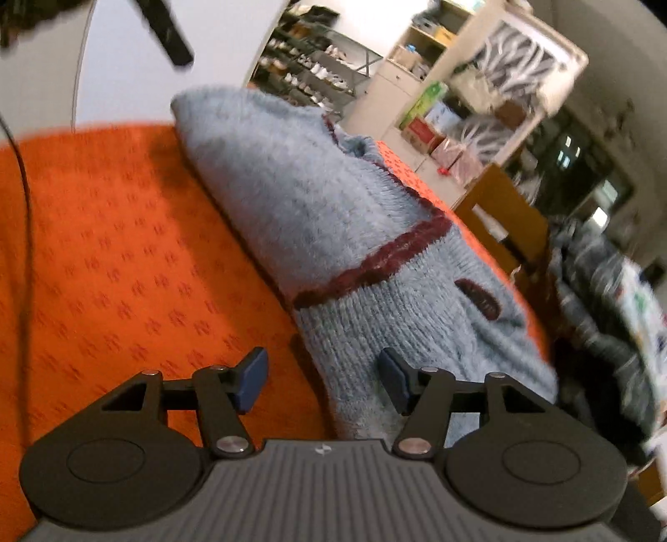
Seen from the camera, the spot at pixel (257,333) lies at a depth of 20.1 centimetres.
The z-distance from the camera to the orange cloth seen at (104,250) is 17.8 centimetres.
Between the spot at pixel (120,356) and the spot at pixel (381,41), the one lying at greater depth is the spot at pixel (381,41).
The spot at pixel (120,356) lies at a distance from the orange cloth seen at (104,250) of about 8.1 centimetres.
